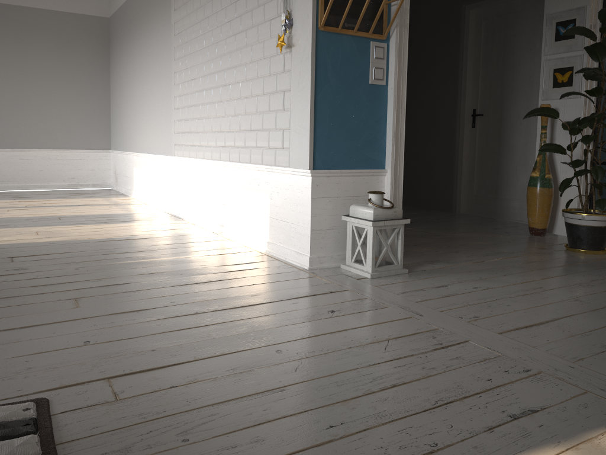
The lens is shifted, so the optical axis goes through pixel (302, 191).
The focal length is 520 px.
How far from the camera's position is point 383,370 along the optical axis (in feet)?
5.72

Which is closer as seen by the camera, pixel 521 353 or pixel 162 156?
pixel 521 353

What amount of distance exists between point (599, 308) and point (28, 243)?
3.59 metres

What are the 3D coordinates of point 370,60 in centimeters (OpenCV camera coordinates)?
(42, -81, 324)

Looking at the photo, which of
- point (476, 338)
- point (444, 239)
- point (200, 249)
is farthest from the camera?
point (444, 239)

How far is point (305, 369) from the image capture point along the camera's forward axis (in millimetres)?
1739

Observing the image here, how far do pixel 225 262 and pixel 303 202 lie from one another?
2.05ft

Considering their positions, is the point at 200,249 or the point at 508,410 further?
the point at 200,249

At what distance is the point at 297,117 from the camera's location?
316 cm

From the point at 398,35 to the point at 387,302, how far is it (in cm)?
170

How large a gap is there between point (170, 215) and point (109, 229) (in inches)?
36.6

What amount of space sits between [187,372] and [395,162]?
208cm

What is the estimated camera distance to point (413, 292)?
268 cm

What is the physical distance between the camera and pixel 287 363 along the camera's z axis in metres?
1.78

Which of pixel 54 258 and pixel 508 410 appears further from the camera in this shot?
pixel 54 258

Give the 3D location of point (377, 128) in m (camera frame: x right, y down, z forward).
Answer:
(0.47, -0.40, 3.32)

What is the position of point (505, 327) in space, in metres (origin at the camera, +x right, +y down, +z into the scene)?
(0.84, 0.57, 2.18)

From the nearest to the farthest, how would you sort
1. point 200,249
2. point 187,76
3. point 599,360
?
1. point 599,360
2. point 200,249
3. point 187,76

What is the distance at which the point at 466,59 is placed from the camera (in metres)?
5.79

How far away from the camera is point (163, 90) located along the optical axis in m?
5.67

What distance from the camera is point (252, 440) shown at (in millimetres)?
1318

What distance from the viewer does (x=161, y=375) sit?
5.51 ft

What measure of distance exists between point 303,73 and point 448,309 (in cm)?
156
